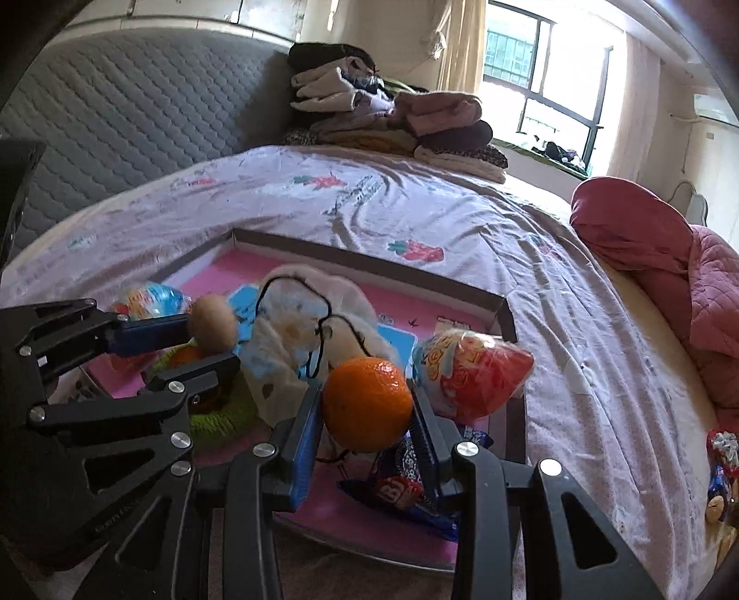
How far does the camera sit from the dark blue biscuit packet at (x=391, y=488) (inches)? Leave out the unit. 4.1
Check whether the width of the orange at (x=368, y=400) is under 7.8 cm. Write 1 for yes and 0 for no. 1
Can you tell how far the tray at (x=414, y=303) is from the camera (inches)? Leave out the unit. 10.1
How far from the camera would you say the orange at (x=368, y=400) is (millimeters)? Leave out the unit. 99
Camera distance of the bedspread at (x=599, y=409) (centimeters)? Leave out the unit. 17.2
